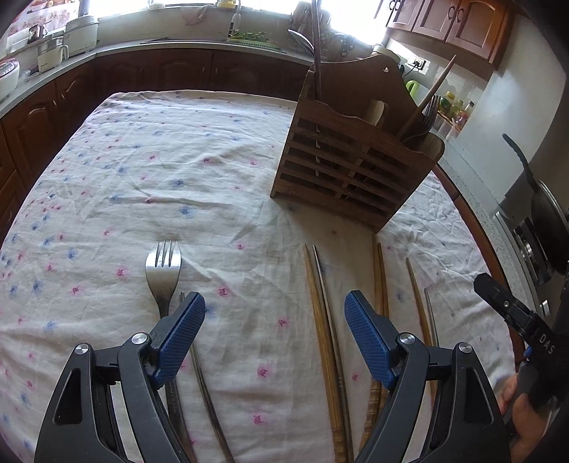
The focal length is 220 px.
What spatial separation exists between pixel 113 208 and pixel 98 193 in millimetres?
35

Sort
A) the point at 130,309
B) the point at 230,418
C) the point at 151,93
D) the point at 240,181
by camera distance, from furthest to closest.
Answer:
the point at 151,93 > the point at 240,181 > the point at 130,309 > the point at 230,418

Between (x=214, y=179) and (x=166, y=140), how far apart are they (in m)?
0.108

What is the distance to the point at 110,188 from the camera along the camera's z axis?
0.183m

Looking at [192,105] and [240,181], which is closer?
[240,181]

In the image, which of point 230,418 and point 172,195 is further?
point 172,195

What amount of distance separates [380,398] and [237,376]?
4.78 inches

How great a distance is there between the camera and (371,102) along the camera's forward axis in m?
0.191

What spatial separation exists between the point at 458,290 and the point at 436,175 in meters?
0.395

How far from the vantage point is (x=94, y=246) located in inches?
5.64

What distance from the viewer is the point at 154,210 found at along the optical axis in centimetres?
18.5

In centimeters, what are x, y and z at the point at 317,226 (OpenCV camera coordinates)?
(3.4, -0.5, 23.5)

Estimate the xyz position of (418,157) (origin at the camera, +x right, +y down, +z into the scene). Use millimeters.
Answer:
(128, -70, 178)

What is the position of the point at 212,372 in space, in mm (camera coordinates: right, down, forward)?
(-47, 94, 123)

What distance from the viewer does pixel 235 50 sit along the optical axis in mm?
811

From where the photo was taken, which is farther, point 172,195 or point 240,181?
point 240,181

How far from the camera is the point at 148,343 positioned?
2.55 inches

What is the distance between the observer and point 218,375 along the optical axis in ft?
0.403

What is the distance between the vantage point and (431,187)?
1.373 ft

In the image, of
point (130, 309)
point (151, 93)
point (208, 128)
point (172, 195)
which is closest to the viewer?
point (130, 309)

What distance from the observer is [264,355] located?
141mm

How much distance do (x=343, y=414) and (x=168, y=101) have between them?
0.518 m

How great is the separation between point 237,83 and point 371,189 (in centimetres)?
109.1
